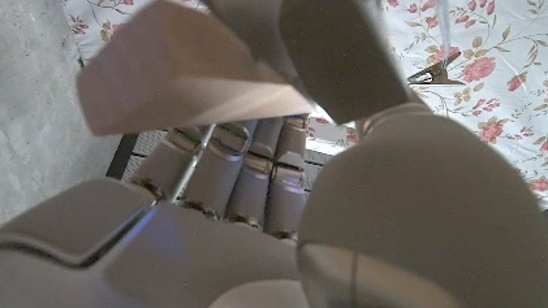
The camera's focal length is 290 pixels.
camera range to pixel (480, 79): 0.716 metres
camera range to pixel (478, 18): 0.617 metres
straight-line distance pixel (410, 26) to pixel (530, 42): 0.248 metres
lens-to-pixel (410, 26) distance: 0.635 metres
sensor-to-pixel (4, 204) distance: 0.749 metres
